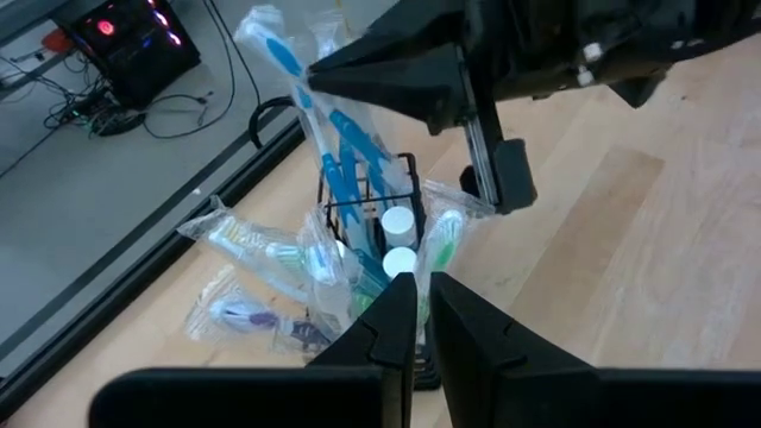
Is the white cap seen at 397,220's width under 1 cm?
nope
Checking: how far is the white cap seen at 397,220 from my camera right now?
roughly 25.8 cm
